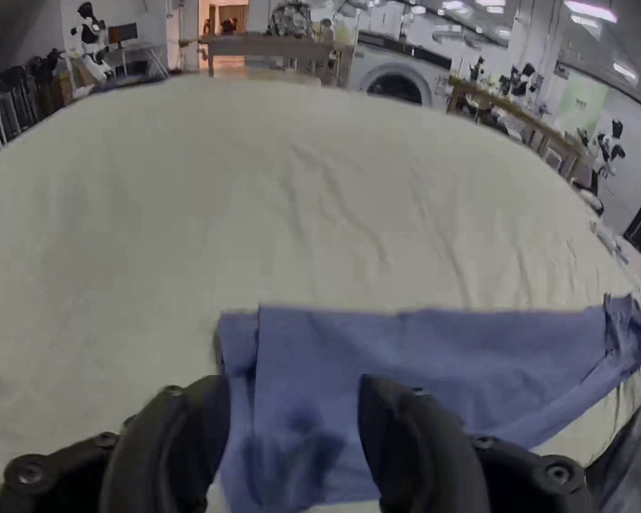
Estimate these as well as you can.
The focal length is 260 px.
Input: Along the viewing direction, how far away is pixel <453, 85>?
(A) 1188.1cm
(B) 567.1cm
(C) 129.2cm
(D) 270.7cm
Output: (C) 129.2cm
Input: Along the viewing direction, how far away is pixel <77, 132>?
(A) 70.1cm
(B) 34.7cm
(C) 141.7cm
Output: (B) 34.7cm
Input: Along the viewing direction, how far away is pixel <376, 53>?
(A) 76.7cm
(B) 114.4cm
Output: (B) 114.4cm
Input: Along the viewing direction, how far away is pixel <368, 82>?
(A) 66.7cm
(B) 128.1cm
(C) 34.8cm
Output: (B) 128.1cm
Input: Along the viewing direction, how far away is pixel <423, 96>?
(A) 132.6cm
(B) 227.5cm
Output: (A) 132.6cm
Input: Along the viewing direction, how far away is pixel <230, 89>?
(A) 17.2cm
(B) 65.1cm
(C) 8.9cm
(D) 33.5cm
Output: (B) 65.1cm
